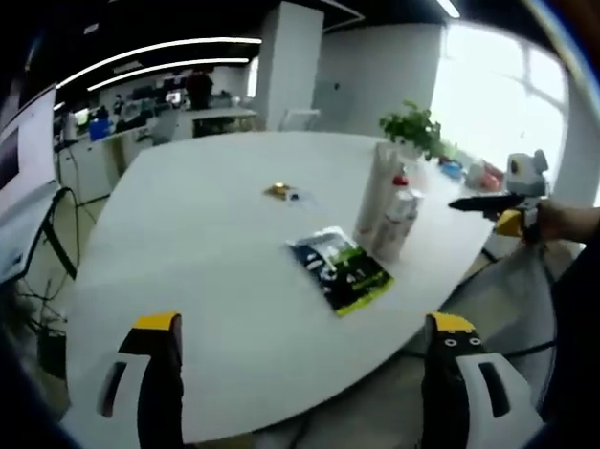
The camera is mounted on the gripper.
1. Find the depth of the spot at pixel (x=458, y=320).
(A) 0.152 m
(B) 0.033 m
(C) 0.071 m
C
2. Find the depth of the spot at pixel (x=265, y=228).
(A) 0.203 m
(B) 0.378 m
B
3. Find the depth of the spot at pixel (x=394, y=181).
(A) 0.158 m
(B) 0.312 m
B
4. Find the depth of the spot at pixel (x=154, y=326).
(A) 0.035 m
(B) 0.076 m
B
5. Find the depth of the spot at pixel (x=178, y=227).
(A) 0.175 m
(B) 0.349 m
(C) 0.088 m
B
